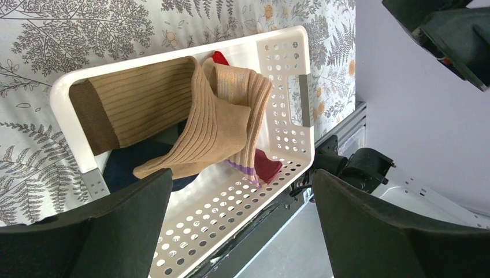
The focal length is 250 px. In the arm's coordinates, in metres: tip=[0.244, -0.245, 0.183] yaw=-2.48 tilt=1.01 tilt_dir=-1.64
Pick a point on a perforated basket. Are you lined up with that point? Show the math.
Perforated basket: at (213, 207)
Where the gripper would land, going straight down: (132, 139)
Gap right in the image: about 0.093 m
Gap up in the image: about -0.103 m
Image right, in the arm's axes = (cos(yaw), sin(yaw)) = (cos(-2.48), sin(-2.48)) = (-0.789, -0.614)
Image up, in the arm's axes = (-sin(yaw), cos(yaw)) = (0.614, -0.789)
Move = gap right * image right + gap up * image up = 0.093 * (-0.789, -0.614) + (-0.103) * (0.614, -0.789) = (-0.137, 0.024) m
Goal = tip + move = (0.244, -0.245) + (-0.137, 0.024) = (0.107, -0.221) m
Distance to move = sqrt((-0.137)^2 + 0.024^2) = 0.139 m
Lined up (within 0.02 m)? 0.139 >= 0.02, so no
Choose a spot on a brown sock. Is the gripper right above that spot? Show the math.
Brown sock: at (211, 139)
Where the gripper would land, going straight down: (132, 139)
Gap right in the image: about 0.045 m
Gap up in the image: about 0.004 m
Image right, in the arm's axes = (cos(yaw), sin(yaw)) = (cos(-2.48), sin(-2.48)) = (-0.789, -0.614)
Image up, in the arm's axes = (-sin(yaw), cos(yaw)) = (0.614, -0.789)
Move = gap right * image right + gap up * image up = 0.045 * (-0.789, -0.614) + 0.004 * (0.614, -0.789) = (-0.033, -0.031) m
Goal = tip + move = (0.244, -0.245) + (-0.033, -0.031) = (0.211, -0.276) m
Distance to move = sqrt((-0.033)^2 + (-0.031)^2) = 0.045 m
Lined up (within 0.02 m)? 0.045 >= 0.02, so no
